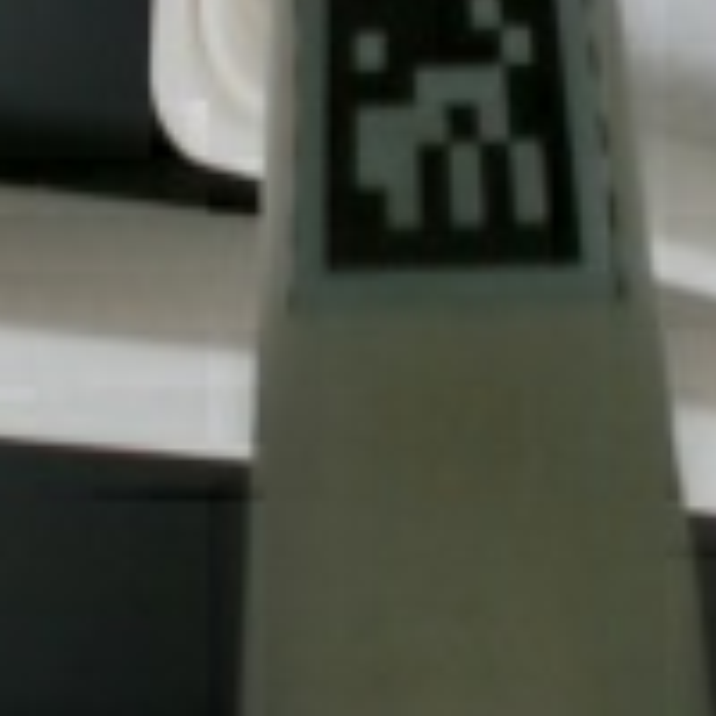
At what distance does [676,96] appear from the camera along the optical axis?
26.7 centimetres

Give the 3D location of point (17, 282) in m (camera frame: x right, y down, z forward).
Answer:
(-0.080, -0.010, 0.268)

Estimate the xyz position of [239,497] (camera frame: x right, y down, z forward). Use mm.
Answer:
(-34, 23, 328)

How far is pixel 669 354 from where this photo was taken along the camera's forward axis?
280mm

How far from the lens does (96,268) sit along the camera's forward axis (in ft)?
0.895

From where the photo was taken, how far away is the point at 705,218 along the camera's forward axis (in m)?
0.260

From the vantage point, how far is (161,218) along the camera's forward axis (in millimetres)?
282

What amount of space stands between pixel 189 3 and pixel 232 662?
157 millimetres

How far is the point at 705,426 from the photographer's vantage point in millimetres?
275

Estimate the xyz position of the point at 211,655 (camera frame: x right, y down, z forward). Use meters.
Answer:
(-0.045, 0.052, 0.355)

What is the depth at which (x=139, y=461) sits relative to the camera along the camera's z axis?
32.4cm

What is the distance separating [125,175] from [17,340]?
36mm

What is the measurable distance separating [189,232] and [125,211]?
0.016 meters

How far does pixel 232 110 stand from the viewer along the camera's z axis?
236 millimetres

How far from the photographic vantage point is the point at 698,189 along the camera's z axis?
0.264m
